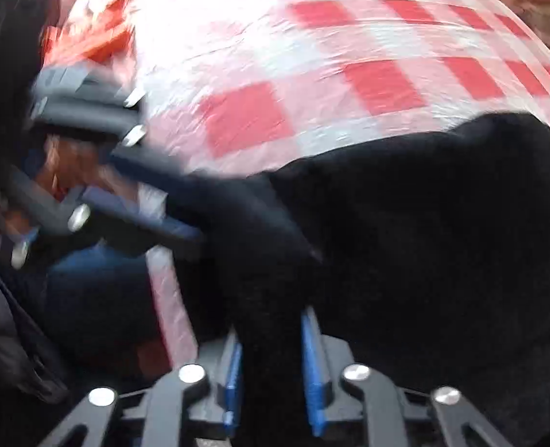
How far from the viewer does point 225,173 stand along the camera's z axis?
0.603ft

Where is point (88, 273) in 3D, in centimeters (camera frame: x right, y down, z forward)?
(-25.5, 6.3, 34.8)

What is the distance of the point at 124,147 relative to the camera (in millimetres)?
118

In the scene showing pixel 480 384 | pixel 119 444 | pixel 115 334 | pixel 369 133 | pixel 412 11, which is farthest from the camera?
pixel 115 334

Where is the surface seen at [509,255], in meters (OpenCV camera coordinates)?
(0.140, 0.016, 0.138)

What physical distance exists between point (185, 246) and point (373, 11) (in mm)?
310

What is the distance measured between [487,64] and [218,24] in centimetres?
28.5

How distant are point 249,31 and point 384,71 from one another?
12.6cm

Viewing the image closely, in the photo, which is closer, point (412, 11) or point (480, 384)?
point (480, 384)

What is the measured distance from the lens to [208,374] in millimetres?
78

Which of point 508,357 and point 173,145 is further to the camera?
point 173,145

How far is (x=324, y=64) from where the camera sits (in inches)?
8.57

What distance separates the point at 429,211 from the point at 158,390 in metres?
0.15

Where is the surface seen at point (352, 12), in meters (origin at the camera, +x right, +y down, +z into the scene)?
(0.080, -0.221, 0.248)

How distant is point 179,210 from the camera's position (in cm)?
12.6

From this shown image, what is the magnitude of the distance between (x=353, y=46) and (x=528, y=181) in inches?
7.13

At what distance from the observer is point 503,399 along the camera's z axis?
12.2cm

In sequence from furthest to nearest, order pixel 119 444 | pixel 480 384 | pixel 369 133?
pixel 369 133 > pixel 480 384 > pixel 119 444

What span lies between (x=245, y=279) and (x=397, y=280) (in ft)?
0.26

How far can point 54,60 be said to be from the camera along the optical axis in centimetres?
49.4

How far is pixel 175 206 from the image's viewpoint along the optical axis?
12.6 centimetres

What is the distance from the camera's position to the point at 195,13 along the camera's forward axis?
9.93 inches

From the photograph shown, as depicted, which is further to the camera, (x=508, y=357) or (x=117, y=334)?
(x=117, y=334)
